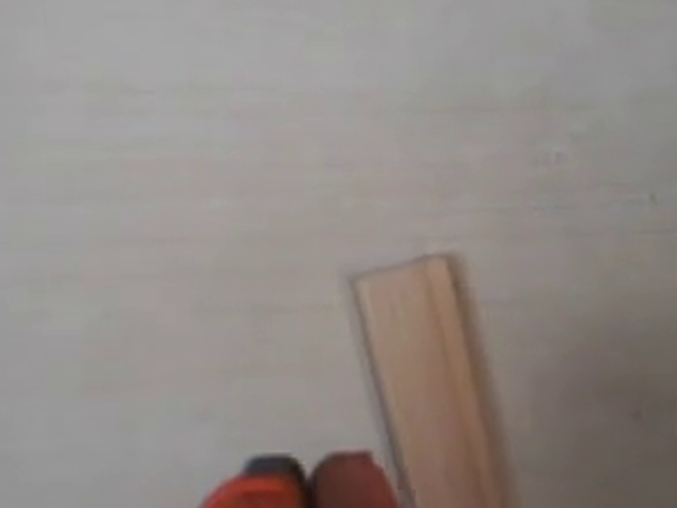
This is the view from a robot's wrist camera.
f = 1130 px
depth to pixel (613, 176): 9.2 inches
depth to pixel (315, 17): 8.4 inches
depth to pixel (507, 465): 9.0 inches
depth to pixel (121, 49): 8.0 inches
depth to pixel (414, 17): 8.7 inches
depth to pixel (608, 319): 9.2 inches
